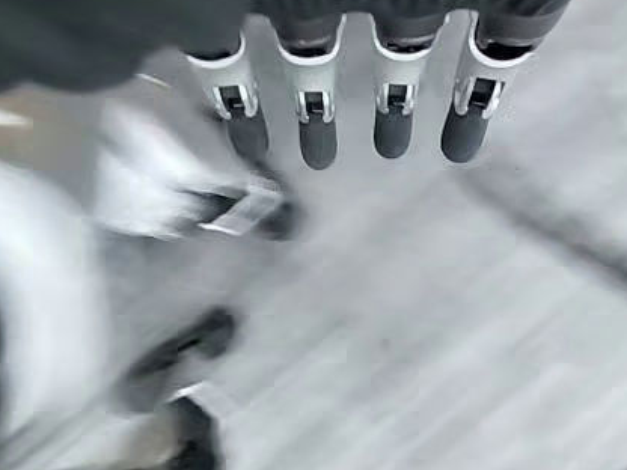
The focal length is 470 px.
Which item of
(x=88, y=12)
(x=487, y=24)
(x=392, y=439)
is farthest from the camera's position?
(x=392, y=439)

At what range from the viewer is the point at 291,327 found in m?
0.701

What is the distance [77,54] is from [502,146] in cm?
73.6

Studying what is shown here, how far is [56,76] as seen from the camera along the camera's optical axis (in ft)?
0.257

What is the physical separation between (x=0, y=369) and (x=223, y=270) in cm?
45.3

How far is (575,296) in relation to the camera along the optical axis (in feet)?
2.618

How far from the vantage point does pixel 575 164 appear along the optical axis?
761 mm

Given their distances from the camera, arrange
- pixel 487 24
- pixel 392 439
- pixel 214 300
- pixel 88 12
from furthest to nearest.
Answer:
pixel 392 439
pixel 214 300
pixel 487 24
pixel 88 12

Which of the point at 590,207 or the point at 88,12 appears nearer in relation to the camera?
the point at 88,12

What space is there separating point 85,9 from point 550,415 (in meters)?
0.937

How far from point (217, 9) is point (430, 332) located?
28.86 inches

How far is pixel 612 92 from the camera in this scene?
751 mm

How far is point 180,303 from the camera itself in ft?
2.168

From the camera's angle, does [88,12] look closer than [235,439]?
Yes

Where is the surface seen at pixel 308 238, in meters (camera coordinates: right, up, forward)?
(-0.009, -0.006, 0.687)

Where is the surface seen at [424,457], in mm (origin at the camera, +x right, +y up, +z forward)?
(184, -370, 778)

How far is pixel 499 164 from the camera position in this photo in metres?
0.735

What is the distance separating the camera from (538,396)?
811 millimetres

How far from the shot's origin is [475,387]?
782mm

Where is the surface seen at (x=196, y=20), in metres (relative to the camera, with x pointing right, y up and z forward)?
(-0.017, 0.031, 0.070)

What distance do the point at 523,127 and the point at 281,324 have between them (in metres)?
0.465

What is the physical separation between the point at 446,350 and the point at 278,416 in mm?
288
